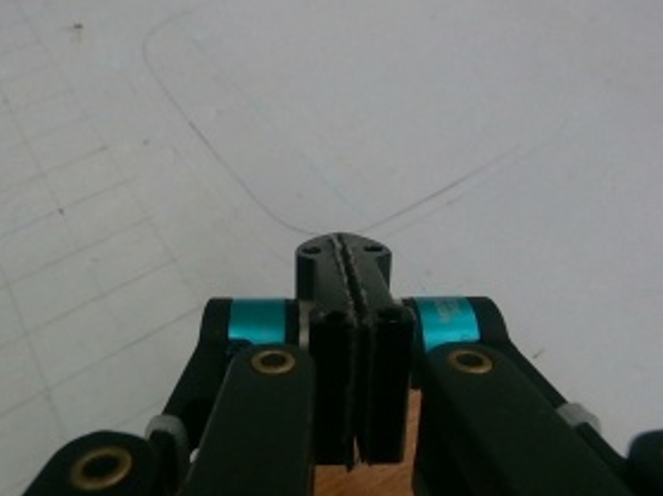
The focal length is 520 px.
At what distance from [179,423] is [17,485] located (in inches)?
3.35

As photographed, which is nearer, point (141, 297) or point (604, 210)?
point (141, 297)

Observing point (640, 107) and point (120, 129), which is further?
point (640, 107)

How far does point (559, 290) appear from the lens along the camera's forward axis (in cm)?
16.1

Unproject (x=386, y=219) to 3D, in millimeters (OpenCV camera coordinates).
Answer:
(17, -9, 172)

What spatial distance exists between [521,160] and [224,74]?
11.9cm

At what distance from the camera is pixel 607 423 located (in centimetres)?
13.9

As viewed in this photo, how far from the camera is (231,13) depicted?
0.770 feet

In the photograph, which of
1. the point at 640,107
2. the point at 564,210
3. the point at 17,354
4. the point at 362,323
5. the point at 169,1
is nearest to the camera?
the point at 362,323

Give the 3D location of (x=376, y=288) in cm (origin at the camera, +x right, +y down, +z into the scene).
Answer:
(0.7, 0.6, 8.1)

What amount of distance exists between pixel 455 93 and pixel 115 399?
0.17 m

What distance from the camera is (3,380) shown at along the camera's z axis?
0.13 m

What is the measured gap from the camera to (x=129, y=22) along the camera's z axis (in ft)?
0.75

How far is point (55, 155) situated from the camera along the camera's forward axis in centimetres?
17.9

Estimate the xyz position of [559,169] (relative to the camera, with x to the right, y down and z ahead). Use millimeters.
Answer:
(79, -27, 190)

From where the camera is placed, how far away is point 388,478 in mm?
123

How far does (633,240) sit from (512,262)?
42 mm

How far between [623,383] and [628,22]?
0.18 meters

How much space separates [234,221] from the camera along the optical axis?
0.550 ft

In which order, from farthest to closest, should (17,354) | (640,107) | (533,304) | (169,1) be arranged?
(169,1)
(640,107)
(533,304)
(17,354)

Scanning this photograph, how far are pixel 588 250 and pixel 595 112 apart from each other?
68 mm

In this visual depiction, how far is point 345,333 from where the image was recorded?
0.07m

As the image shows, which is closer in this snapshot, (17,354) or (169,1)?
(17,354)
